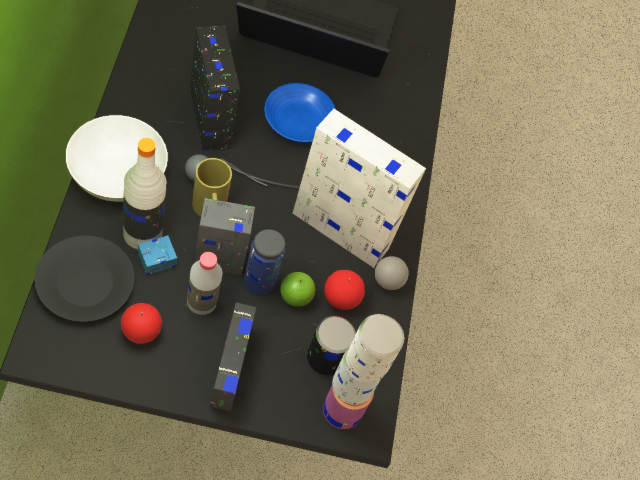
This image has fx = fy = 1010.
How far is the ball at (391, 273) from me, looking through this camera in feet? Roughly is fine.
Answer:
6
How far is the bottle at (144, 197) from me, looking through this camera in feet? Roughly is fine.
Answer:
6
How far back is pixel (62, 279) relative to the can at (374, 347), as seen by the camera in feet? Roughly is fine.
Answer:
1
Between pixel (453, 260) and the laptop at (321, 42), which is further from where the shot was taken?
Answer:
pixel (453, 260)
